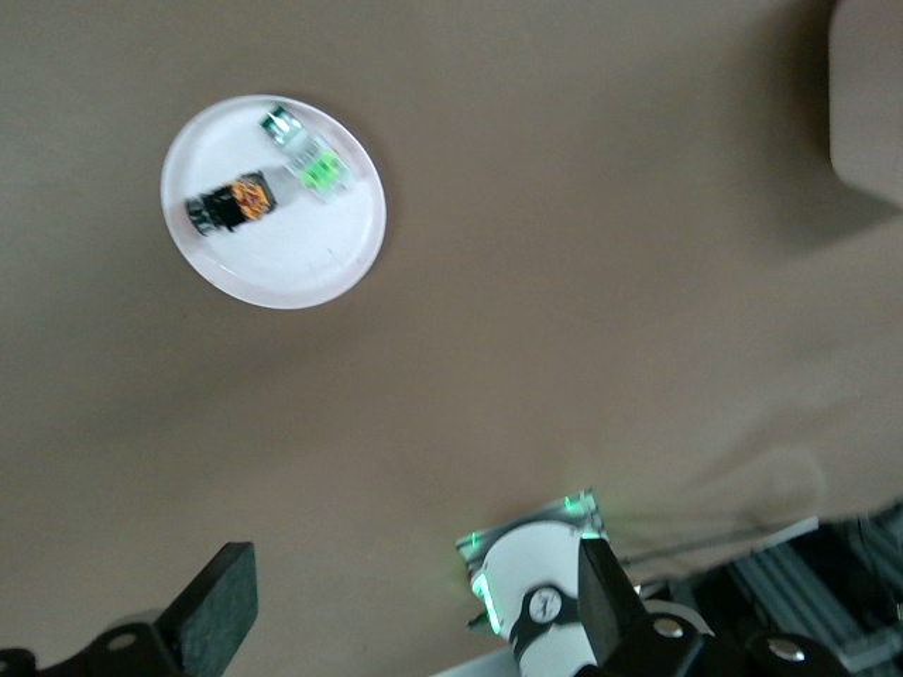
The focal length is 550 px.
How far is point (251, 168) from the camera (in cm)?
46.7
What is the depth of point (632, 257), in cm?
56.5
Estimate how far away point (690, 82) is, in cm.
49.0
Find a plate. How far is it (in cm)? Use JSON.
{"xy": [289, 268], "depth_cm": 51.4}
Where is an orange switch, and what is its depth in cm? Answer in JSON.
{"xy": [233, 205], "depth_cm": 46.0}
